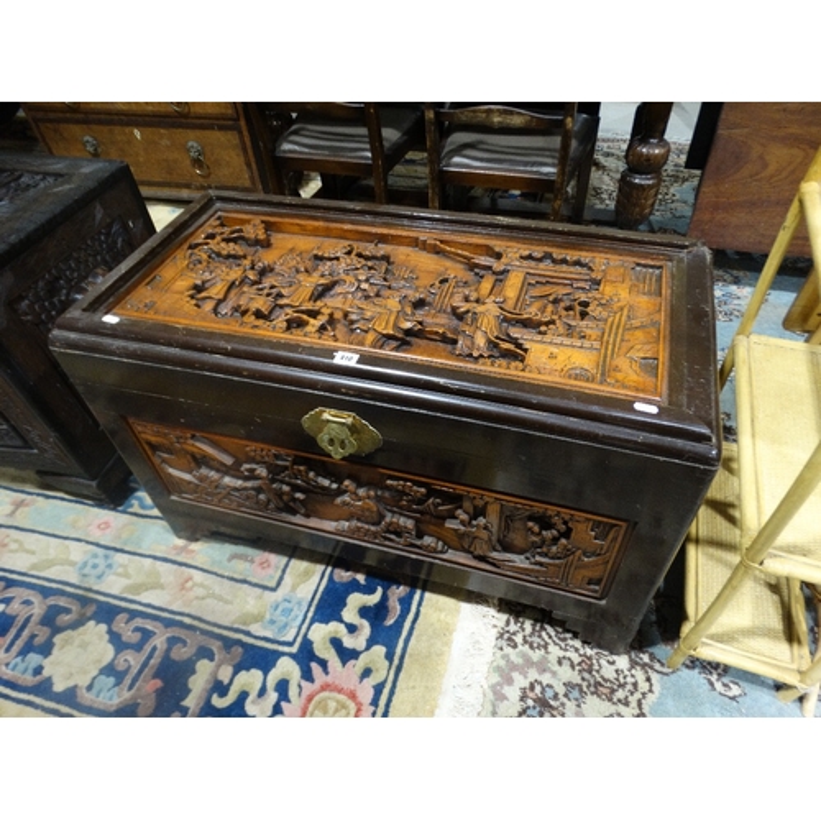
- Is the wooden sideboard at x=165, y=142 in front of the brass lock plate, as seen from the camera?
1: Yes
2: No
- 2
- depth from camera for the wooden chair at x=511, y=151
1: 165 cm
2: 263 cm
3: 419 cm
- 1
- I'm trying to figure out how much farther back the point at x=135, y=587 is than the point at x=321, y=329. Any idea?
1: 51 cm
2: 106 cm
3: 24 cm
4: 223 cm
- 3
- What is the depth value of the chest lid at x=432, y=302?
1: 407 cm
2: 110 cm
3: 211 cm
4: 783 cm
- 2
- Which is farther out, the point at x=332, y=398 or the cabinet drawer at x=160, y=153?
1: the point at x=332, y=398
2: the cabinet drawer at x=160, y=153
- 2
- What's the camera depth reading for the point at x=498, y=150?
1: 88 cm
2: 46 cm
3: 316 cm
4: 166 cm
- 4
